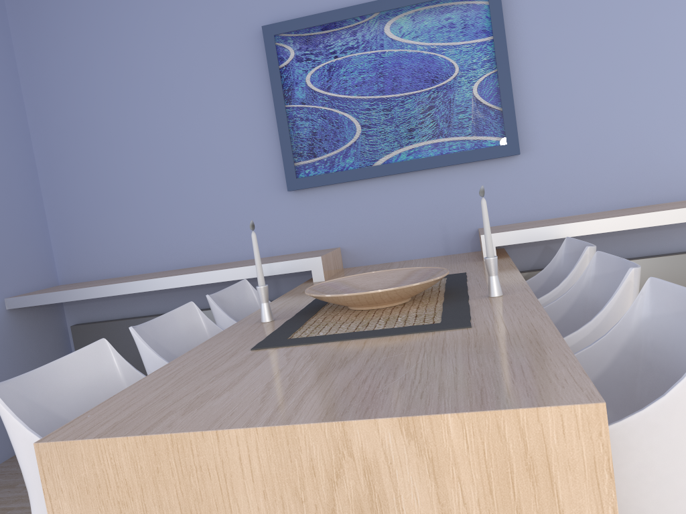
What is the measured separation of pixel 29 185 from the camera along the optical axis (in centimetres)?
359

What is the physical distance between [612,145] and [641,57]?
443mm

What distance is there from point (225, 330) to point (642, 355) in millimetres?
1230

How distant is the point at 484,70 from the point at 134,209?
84.8 inches

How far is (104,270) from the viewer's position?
366 centimetres

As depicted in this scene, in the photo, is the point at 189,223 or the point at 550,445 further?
the point at 189,223

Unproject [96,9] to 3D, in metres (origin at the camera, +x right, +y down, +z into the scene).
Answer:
(-1.44, -1.45, 3.47)

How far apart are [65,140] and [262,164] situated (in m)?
1.26

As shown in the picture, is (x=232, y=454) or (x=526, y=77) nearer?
(x=232, y=454)

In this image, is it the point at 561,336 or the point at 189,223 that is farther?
the point at 189,223

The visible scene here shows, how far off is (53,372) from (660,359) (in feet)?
4.99

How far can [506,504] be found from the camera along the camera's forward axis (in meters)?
0.94

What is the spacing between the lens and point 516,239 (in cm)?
271

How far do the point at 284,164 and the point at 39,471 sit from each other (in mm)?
2368

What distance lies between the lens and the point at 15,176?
3.48 m

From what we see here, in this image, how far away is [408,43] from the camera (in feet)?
10.1

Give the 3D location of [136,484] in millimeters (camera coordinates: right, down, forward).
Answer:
(-371, 410, 1071)

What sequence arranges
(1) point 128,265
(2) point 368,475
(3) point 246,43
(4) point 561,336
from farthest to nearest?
(1) point 128,265 → (3) point 246,43 → (4) point 561,336 → (2) point 368,475

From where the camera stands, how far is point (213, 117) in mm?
3409

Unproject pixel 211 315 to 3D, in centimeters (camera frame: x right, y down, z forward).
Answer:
(-77, 34, 346)

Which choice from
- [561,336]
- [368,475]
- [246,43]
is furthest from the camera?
[246,43]

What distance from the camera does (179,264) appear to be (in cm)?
356

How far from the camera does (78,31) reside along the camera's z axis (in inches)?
138
